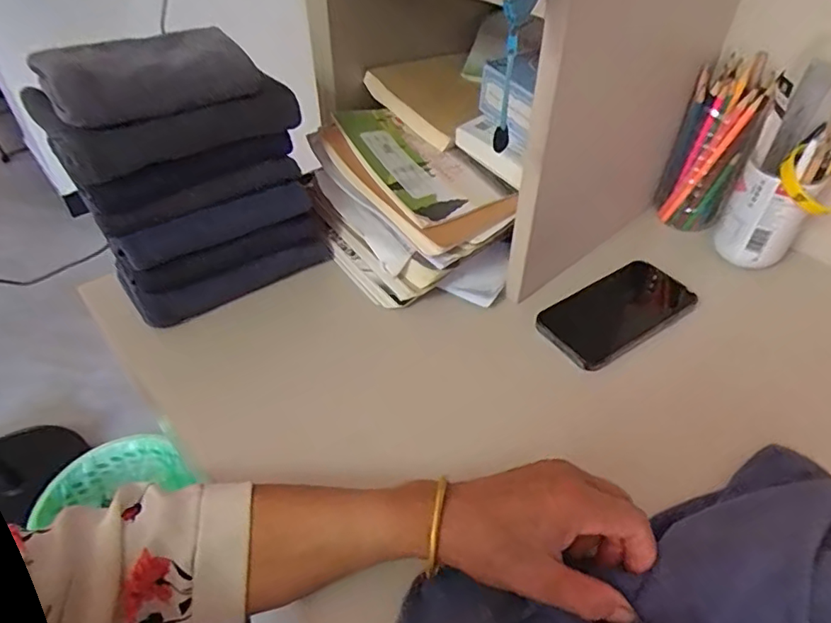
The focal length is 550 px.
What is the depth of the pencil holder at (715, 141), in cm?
56.0
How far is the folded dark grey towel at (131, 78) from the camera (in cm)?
43.7
